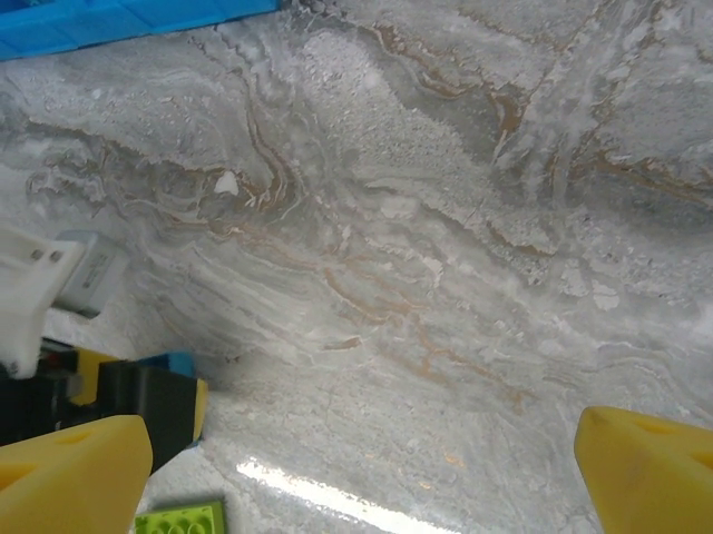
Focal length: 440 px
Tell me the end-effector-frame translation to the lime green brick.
Left by 104 mm, down by 191 mm, forward by 112 mm
